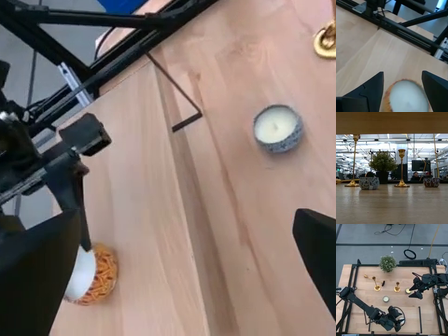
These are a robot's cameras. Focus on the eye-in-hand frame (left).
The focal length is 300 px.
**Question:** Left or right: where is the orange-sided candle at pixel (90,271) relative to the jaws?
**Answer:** left

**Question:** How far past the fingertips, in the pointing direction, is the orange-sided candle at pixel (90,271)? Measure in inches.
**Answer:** 5.5

